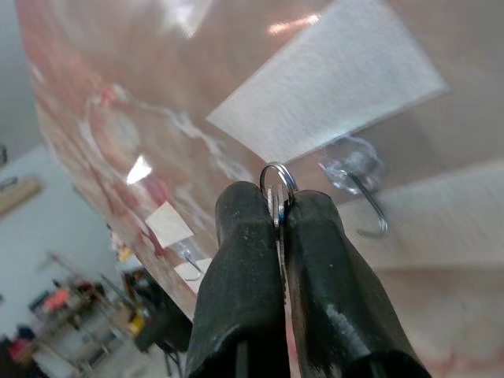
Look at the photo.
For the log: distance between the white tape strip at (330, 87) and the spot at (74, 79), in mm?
They're about 209 mm apart.
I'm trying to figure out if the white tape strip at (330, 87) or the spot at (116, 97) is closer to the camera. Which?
The white tape strip at (330, 87), I think.
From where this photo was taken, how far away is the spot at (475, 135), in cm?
8.1 cm from the camera.
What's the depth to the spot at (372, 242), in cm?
The spot at (372, 242) sits about 12.8 cm away.
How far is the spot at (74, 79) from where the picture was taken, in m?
It's about 0.228 m away.
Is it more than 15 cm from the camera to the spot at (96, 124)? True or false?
True.
